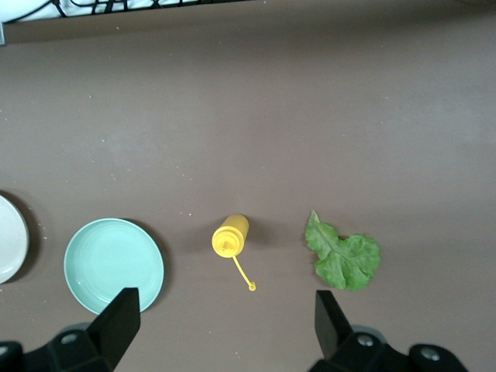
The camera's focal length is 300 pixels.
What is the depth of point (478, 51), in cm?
53.5
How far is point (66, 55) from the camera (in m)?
0.58
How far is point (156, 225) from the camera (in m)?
0.59
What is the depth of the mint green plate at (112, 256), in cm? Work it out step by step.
Real size ≈ 19.5 cm
Edges: (64, 268), (163, 262)
Size in the image = √((163 - 64)² + (268 - 262)²) = 99 px
Distance from the camera = focal length · real size / size in the image = 300 · 19.5 / 99 = 59.1 cm
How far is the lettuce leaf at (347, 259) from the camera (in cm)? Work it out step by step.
Real size ≈ 14.0 cm
Edges: (307, 241), (374, 272)
Size in the image = √((374 - 307)² + (272 - 241)²) = 74 px
Distance from the camera = focal length · real size / size in the image = 300 · 14.0 / 74 = 56.8 cm
